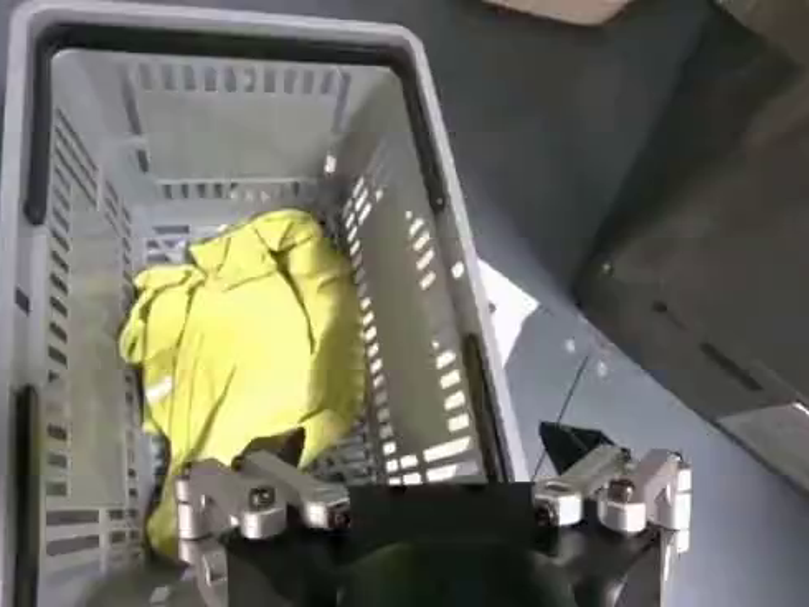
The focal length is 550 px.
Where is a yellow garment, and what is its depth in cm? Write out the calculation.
Pixel: (240, 335)
Endpoints: (147, 394), (362, 363)
Size in the image = sqrt((362 - 147)^2 + (394 - 363)^2) = 217 px
Physical size ≈ 20.8 cm
Depth = focal length * physical size / size in the image = 550 * 20.8 / 217 = 52.7 cm
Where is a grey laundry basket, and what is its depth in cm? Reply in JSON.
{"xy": [195, 119], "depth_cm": 49.7}
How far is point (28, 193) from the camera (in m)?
0.35
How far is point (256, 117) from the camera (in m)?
0.51
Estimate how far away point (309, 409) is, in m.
0.53
